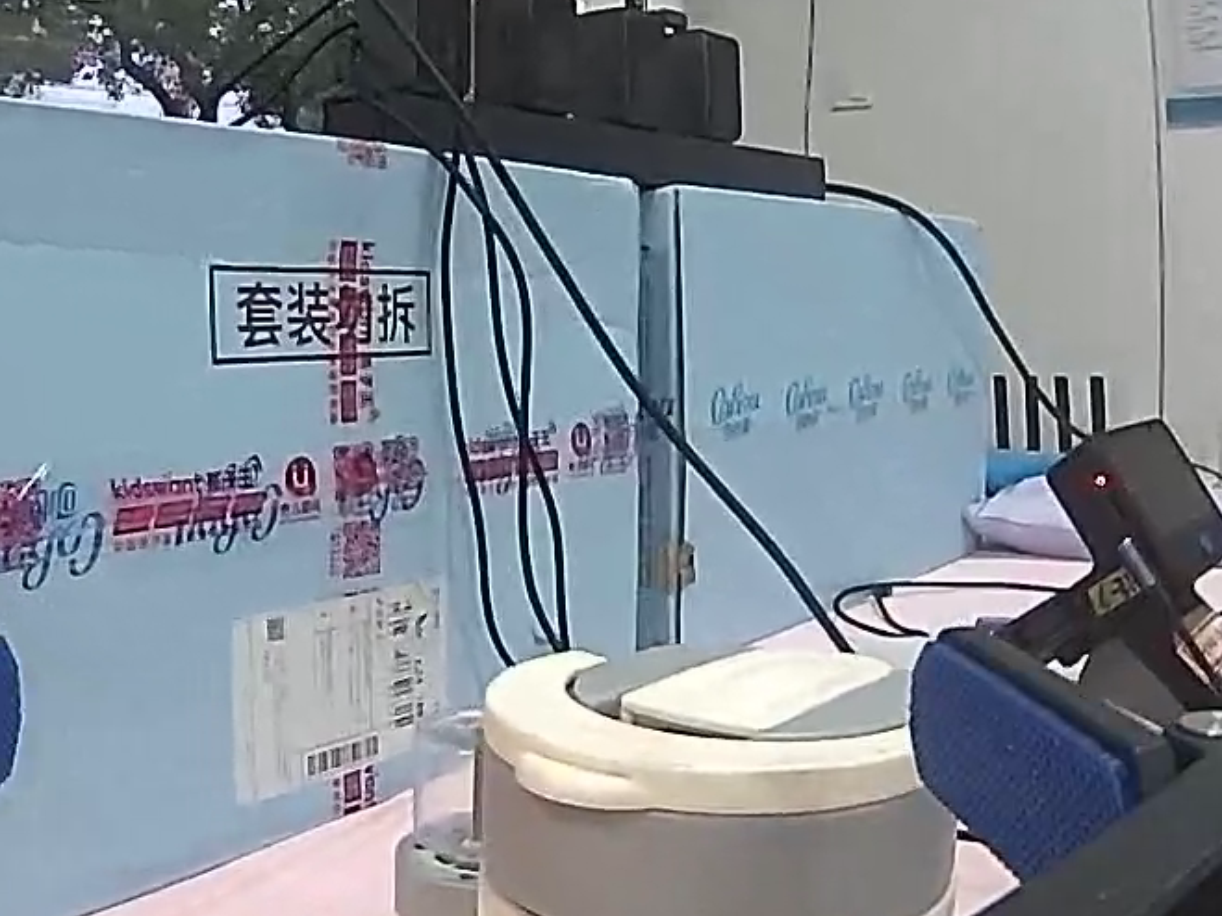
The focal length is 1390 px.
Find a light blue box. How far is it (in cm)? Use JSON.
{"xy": [101, 423], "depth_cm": 47.3}
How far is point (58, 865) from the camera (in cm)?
44.7
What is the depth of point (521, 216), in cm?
67.0
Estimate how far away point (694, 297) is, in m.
0.815
